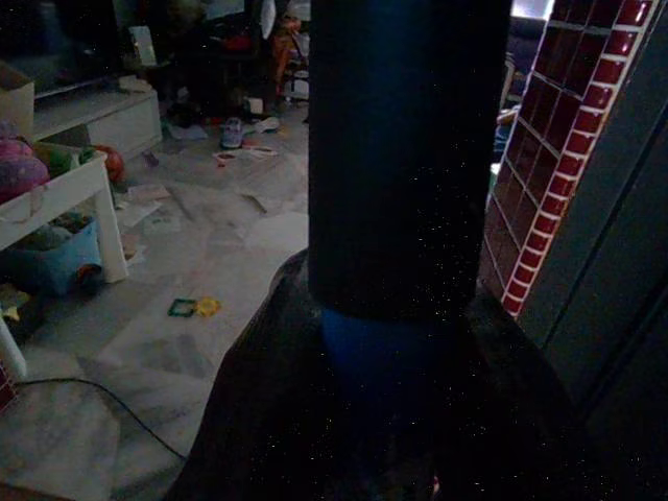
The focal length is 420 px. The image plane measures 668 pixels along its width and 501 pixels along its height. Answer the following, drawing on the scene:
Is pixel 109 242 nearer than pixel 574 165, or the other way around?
pixel 574 165

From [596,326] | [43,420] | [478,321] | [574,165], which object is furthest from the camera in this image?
[43,420]

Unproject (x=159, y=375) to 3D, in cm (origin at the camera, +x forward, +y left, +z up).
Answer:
(102.3, 42.2, -31.1)

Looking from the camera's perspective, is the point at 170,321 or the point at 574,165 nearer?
the point at 574,165

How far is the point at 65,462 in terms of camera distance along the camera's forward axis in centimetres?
83.7

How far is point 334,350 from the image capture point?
0.206 feet

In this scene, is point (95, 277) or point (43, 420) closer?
point (43, 420)

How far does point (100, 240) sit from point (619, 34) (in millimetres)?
1271

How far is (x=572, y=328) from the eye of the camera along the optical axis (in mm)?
410

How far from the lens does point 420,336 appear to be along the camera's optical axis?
0.199ft

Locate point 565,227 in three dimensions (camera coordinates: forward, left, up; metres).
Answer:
(0.362, -0.198, 0.016)

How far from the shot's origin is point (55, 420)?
906 mm

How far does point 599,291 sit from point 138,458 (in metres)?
0.88

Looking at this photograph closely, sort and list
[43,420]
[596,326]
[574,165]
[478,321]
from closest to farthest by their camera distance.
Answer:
[478,321] < [574,165] < [596,326] < [43,420]

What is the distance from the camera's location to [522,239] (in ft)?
1.25

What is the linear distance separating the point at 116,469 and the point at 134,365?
0.843 feet

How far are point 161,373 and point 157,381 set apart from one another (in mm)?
25

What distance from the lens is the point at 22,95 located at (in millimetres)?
1034

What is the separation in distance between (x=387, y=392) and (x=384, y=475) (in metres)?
0.02

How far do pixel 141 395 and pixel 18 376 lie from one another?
0.27 metres

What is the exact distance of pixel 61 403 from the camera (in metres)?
0.94

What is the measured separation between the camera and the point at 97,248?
1311mm

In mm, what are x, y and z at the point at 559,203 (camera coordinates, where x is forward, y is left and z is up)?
(336, -180, 34)
